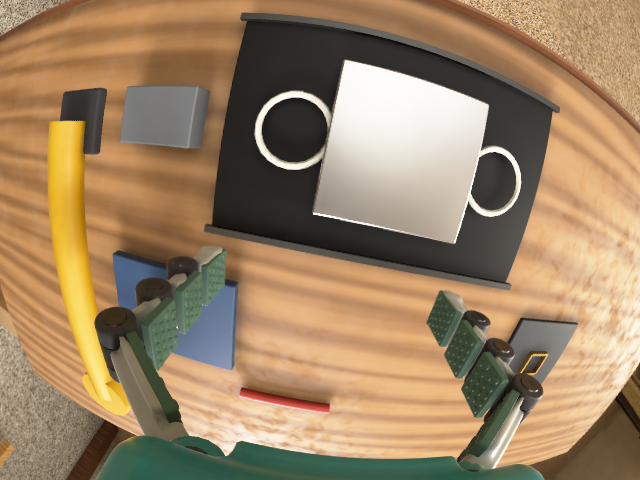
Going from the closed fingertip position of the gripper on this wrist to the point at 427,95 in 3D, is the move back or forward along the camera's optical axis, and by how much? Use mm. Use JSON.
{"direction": "forward", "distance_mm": 62}

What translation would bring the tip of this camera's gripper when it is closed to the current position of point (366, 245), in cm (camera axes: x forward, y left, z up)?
(12.7, -3.9, 2.1)

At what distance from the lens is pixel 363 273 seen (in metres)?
0.297

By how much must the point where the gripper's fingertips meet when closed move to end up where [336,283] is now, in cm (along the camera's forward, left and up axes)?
(15.5, -1.1, -2.1)

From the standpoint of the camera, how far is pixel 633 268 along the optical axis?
0.282 m

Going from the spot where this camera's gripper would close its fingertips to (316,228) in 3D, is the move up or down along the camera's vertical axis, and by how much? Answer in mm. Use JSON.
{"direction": "up", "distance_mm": 37}

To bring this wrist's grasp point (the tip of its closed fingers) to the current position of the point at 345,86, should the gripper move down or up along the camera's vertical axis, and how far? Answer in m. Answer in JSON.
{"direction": "up", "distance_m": 0.154}

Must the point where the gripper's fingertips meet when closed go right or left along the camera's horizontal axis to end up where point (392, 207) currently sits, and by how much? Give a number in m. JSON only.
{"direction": "right", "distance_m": 0.057}

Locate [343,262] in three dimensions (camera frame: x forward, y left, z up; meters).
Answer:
(0.294, -0.025, -0.024)

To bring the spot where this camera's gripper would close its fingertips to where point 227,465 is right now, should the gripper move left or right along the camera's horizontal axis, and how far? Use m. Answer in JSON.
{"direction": "left", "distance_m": 0.021}

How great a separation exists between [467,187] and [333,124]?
0.134m

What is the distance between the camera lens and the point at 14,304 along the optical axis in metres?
0.365

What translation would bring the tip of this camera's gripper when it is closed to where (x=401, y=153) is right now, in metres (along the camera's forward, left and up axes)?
(0.079, -0.063, 0.100)

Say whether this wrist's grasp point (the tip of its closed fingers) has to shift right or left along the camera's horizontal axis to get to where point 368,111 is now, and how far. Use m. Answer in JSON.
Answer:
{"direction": "right", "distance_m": 0.034}

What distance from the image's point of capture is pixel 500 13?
0.793 meters

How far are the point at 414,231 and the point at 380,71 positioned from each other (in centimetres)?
14.5

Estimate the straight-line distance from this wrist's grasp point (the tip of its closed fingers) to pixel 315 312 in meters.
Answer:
0.177

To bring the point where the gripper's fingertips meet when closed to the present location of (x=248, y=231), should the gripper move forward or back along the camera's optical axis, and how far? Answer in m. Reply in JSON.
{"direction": "forward", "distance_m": 0.128}

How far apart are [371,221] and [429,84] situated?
5.28 inches

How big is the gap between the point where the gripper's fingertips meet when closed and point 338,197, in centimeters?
11.3
